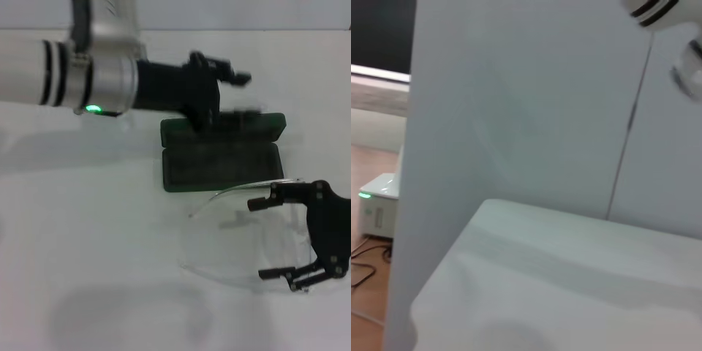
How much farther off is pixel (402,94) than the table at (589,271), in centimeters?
Around 477.8 centimeters deeper.
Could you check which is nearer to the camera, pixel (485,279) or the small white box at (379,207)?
Should be pixel (485,279).
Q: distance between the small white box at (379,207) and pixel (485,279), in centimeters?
Just about 177.9 centimeters.
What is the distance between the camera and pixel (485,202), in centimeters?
That's 74.5 centimeters.
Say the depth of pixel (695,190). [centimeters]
I'd estimate 74.6 centimeters.
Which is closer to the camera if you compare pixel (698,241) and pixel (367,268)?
That would be pixel (698,241).
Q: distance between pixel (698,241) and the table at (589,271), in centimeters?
Best guess: 27.9 centimeters.
